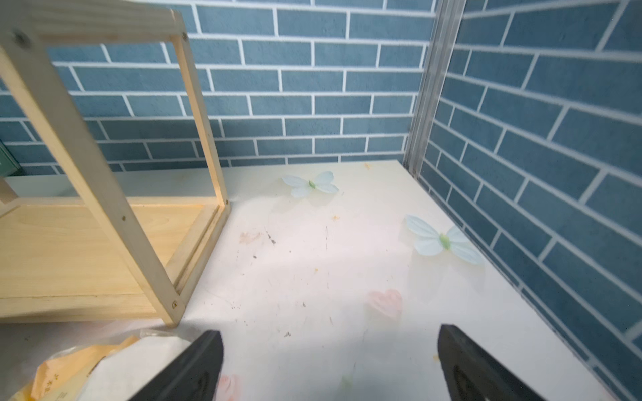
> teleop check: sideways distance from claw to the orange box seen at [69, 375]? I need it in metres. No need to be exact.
0.17 to the left
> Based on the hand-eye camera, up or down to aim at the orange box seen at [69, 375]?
down
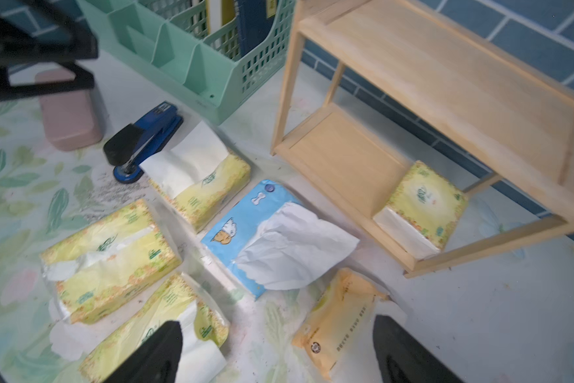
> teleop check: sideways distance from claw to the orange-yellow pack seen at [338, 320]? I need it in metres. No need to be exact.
0.08 to the right
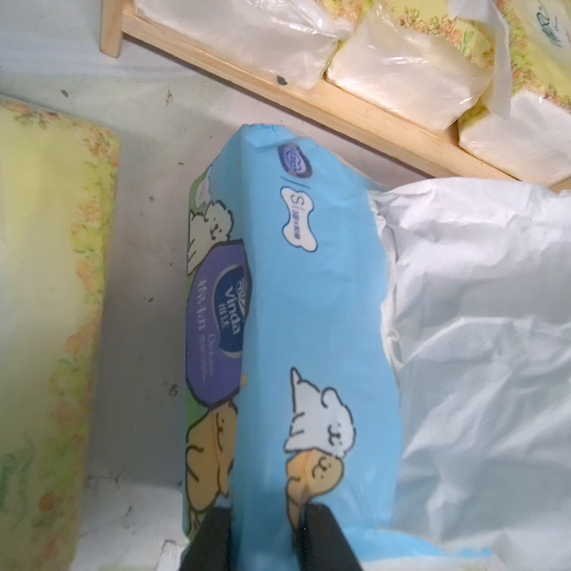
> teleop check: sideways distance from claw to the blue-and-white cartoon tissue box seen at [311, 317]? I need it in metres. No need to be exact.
0.01 to the right
